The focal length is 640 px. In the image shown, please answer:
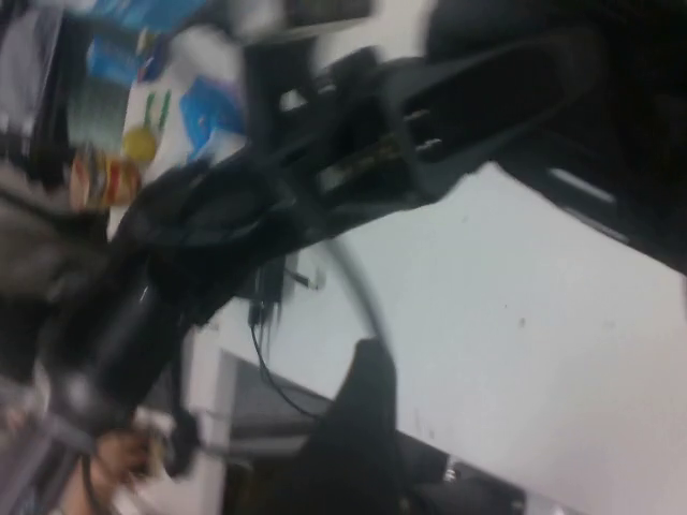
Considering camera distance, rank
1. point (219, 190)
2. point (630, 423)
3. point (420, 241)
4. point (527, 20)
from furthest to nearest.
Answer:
point (420, 241) > point (630, 423) > point (219, 190) > point (527, 20)

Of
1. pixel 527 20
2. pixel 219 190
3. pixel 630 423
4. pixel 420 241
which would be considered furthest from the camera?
pixel 420 241

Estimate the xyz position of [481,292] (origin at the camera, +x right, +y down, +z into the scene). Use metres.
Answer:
(0.133, 0.025, 0.582)

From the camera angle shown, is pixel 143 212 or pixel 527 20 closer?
pixel 527 20

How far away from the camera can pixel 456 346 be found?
0.591 m

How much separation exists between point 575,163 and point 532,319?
1.107ft

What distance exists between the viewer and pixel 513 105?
207 millimetres

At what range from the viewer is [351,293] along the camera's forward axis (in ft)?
2.337

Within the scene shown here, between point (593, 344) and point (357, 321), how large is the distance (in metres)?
0.263

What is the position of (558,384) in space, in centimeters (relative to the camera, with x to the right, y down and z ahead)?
(17.7, 9.5, 51.3)

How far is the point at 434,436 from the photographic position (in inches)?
23.27

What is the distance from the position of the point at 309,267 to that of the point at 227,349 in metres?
0.192

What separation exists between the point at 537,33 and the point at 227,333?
72.9 cm

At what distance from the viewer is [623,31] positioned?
206 millimetres

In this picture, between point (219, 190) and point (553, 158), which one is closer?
point (553, 158)

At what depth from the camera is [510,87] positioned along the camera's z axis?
0.206 meters

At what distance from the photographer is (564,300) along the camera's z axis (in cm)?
52.1

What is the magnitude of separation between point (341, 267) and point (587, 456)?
337mm

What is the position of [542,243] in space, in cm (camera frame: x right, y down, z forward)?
(17.5, -1.8, 54.3)

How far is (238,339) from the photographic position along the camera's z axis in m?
0.860

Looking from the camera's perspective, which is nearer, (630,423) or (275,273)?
(630,423)

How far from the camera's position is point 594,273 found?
1.659 feet

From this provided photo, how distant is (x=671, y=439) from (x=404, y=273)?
0.289m
